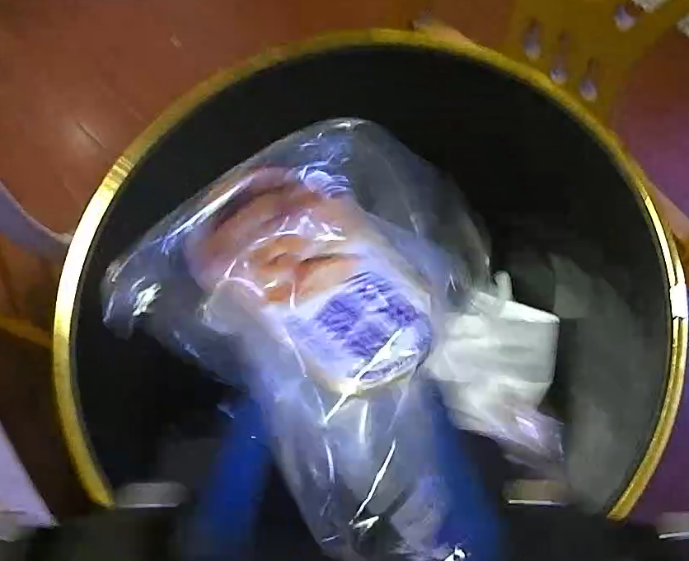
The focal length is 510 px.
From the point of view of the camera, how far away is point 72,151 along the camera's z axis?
1185 millimetres

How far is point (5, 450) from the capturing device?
10.31 inches

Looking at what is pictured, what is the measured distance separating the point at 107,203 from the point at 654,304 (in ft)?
0.741

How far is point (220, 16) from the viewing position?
4.014 feet

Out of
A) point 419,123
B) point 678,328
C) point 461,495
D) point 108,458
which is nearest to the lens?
point 461,495

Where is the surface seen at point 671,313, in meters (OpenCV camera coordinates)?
(0.113, 0.012, 0.149)

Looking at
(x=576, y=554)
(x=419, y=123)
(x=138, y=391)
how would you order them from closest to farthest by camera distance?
(x=576, y=554) → (x=138, y=391) → (x=419, y=123)

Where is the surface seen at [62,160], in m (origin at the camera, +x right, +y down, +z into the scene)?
(-0.761, -0.318, 1.182)

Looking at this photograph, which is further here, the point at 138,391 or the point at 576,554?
the point at 138,391

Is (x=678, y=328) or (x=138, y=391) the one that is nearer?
(x=678, y=328)

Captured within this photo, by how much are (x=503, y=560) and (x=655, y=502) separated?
856 millimetres

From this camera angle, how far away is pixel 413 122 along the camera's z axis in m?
0.242

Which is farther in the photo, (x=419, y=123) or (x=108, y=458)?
(x=419, y=123)

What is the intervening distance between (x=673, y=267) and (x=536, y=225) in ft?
0.349

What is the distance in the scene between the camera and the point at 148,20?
1.299 m

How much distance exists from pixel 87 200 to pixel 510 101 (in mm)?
1155

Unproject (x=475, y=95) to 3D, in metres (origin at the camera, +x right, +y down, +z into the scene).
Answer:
(0.059, -0.083, 0.212)

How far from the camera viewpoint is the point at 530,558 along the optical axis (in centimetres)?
6.6

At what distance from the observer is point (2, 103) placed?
1364 mm

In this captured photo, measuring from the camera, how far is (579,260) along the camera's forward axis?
23.0cm

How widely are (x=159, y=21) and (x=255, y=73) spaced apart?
1355mm

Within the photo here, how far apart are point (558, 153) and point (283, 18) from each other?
46.05 inches

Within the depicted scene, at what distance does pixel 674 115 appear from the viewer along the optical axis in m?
0.877
